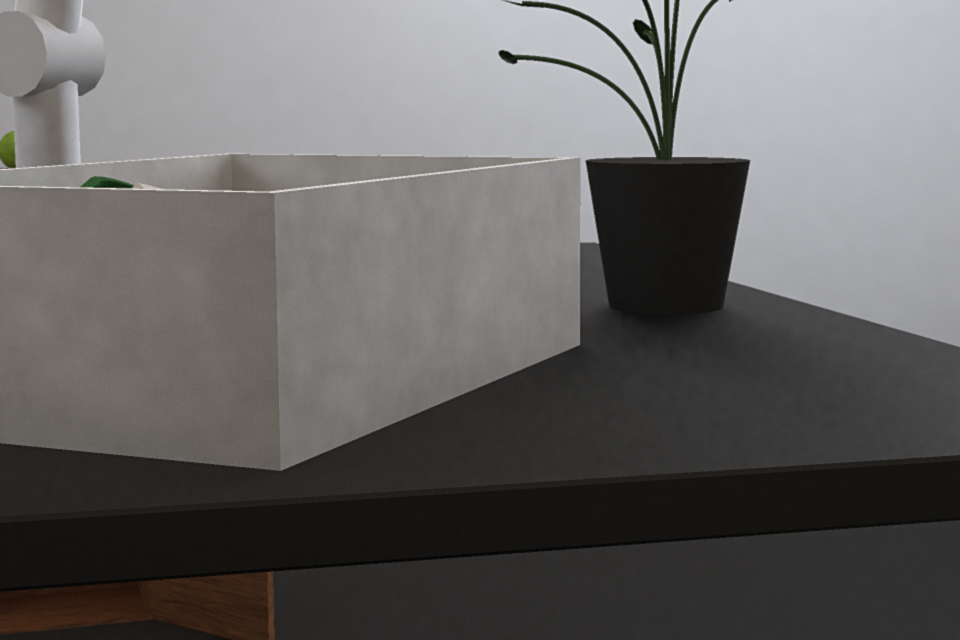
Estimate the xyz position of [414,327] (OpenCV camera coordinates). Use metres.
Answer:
(-0.033, 0.004, 0.825)

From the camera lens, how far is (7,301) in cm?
75.5

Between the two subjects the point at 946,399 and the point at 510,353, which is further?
the point at 510,353

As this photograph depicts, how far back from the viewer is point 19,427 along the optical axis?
0.762 metres

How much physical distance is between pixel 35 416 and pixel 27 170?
0.735ft

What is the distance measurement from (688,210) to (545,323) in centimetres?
22.4

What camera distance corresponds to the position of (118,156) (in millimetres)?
3964

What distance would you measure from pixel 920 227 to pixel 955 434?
4.026 metres

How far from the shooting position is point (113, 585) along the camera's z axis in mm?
3156

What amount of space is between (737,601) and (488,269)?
2283mm

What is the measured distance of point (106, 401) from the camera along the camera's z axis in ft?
2.429

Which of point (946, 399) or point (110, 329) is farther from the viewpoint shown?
point (946, 399)

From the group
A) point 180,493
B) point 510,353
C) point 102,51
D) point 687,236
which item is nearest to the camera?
point 180,493

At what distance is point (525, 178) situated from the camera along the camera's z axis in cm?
95.3

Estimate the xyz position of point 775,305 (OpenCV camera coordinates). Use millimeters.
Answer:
(224, -11, 1241)

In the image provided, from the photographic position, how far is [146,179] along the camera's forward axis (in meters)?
1.040

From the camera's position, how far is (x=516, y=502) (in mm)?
682

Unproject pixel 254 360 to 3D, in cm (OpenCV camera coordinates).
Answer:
(-9.7, 1.7, 70.7)

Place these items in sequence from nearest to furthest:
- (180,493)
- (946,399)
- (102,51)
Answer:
(180,493), (946,399), (102,51)

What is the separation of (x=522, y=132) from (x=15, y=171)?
3.385 metres

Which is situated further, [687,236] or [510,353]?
[687,236]

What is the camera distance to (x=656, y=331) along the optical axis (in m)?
1.111

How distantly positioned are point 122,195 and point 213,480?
0.134 m
